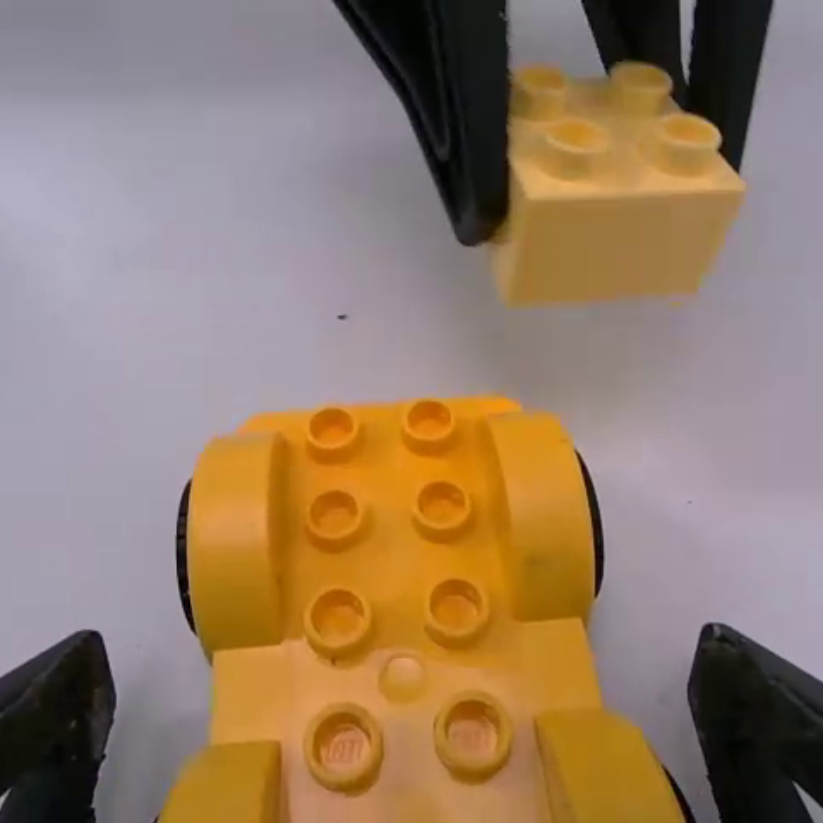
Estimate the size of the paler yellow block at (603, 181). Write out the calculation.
Physical size ≈ 3.3 cm
Edge pixels: (512, 185), (740, 176)
Size in the image = √((740 - 512)² + (185 - 176)²) = 228 px
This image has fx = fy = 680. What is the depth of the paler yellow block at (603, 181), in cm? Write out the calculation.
Distance = focal length × physical size / size in the image = 680 × 3.3 / 228 = 9.8 cm
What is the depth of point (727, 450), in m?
0.134
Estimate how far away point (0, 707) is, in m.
0.071
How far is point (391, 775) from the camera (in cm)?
8.0
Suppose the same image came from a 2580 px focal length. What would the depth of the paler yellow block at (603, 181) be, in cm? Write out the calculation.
Distance = focal length × physical size / size in the image = 2580 × 3.3 / 228 = 37.3 cm
